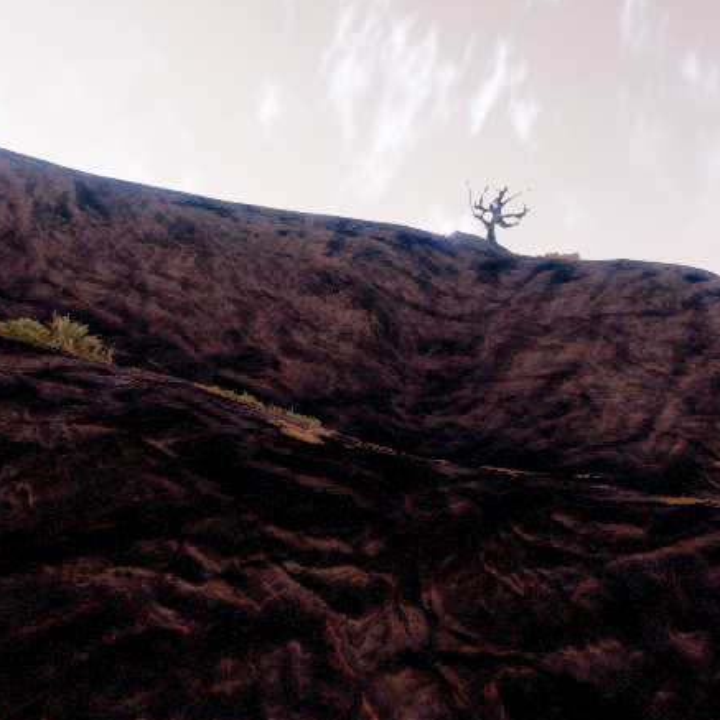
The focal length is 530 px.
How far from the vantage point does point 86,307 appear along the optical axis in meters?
7.65

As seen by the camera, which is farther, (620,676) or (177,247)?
(177,247)

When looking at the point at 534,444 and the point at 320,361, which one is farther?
the point at 320,361

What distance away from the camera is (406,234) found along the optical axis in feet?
38.9

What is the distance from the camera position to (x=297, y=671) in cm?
246

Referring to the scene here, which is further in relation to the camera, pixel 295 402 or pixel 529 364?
pixel 529 364

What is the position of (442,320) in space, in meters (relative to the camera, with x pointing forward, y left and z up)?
(10.20, -1.57, 0.71)

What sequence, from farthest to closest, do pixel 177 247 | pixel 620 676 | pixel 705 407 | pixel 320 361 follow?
1. pixel 177 247
2. pixel 320 361
3. pixel 705 407
4. pixel 620 676

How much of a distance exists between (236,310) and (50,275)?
108 inches

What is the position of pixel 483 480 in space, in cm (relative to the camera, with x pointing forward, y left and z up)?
(474, -113, -111)

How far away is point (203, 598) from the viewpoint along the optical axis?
2.73 meters

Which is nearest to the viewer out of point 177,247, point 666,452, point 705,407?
point 666,452

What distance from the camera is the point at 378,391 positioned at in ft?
27.3

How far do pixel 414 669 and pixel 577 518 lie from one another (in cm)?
194

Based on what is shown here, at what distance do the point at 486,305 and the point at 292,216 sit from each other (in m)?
4.57

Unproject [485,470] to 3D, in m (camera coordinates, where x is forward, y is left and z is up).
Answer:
(5.42, -1.31, -1.17)

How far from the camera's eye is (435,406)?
8.35 meters

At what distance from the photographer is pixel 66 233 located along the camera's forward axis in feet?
28.5

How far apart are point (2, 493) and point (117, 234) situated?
7.00m

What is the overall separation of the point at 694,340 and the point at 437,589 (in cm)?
681

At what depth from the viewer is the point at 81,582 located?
2.67m

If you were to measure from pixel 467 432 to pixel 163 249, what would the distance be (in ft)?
19.9

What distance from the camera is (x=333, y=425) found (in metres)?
7.17
